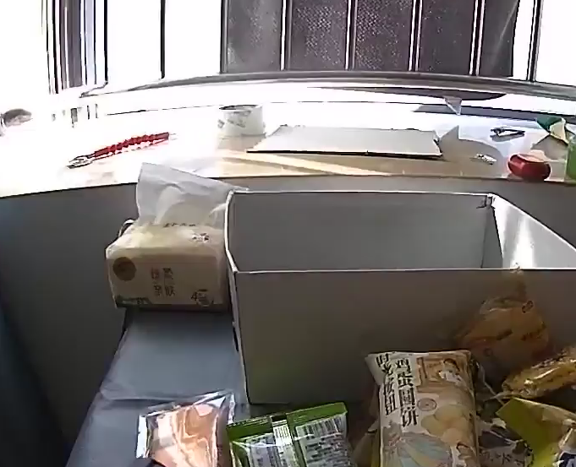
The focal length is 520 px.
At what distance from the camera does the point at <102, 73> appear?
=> 40.3 inches.
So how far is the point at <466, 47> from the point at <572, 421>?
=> 35.5 inches.
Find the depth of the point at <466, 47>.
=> 38.1 inches.
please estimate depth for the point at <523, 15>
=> 37.4 inches.
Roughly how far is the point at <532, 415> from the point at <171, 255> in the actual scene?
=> 15.5 inches.
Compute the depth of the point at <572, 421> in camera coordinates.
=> 9.2 inches.
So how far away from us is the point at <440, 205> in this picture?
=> 21.7 inches.
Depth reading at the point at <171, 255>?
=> 21.1 inches.
